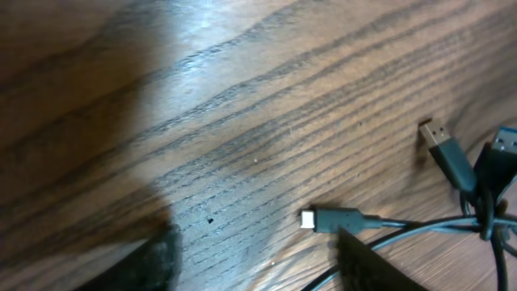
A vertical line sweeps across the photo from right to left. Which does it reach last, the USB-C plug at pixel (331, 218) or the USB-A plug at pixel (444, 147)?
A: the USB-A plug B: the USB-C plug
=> B
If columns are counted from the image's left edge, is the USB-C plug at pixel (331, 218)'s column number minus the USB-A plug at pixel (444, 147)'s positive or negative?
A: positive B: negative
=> B
